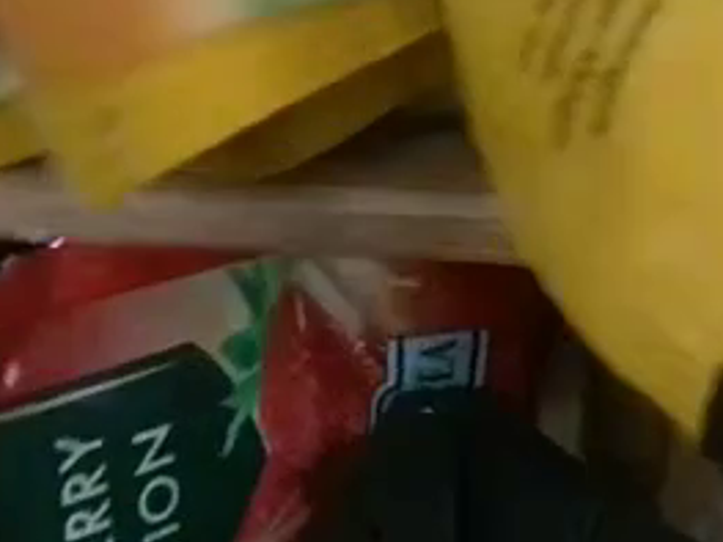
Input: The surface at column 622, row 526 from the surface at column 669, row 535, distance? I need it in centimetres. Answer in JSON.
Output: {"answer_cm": 0.3}
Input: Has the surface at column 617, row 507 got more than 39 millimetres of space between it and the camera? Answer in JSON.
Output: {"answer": true}
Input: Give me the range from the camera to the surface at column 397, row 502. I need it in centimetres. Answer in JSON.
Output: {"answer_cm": 7.4}
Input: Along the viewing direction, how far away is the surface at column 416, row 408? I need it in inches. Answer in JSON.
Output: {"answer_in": 3.8}
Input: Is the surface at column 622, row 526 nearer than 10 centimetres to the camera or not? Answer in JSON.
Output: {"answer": true}
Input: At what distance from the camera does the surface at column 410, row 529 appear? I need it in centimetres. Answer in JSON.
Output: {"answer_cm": 7.0}
